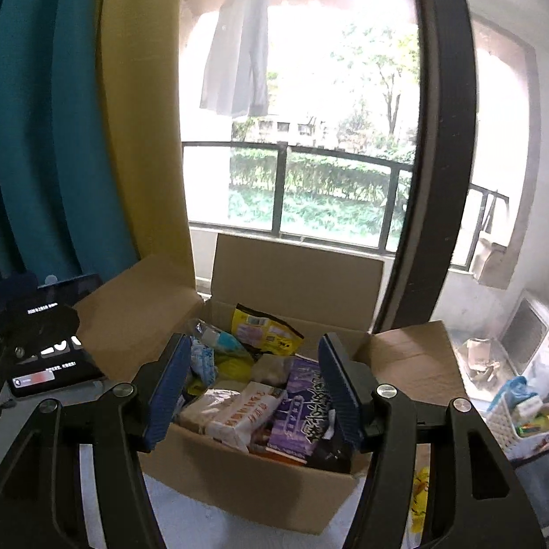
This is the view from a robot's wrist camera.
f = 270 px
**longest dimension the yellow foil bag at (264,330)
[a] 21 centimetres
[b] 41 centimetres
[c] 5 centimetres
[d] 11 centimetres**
d

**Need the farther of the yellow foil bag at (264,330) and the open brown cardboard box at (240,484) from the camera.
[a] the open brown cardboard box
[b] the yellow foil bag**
b

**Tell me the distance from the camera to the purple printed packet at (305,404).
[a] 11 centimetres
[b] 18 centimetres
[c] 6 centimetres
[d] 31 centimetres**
d

